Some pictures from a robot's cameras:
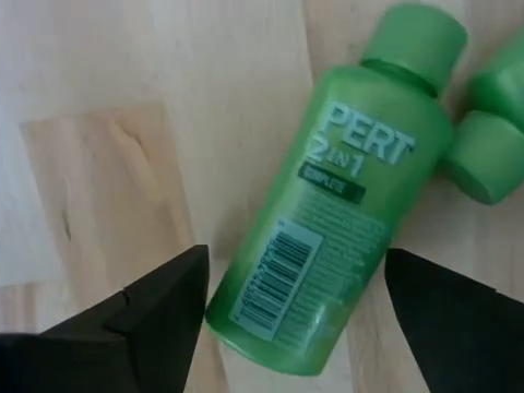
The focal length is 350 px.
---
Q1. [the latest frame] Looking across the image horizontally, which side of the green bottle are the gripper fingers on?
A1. Left.

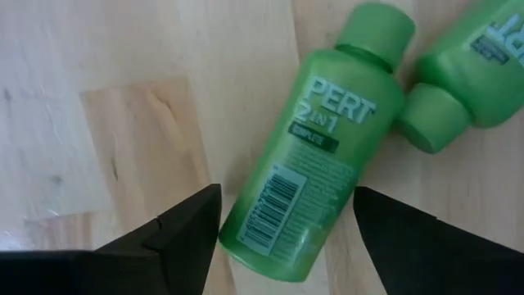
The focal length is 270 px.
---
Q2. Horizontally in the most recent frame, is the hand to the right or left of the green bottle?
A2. Left.

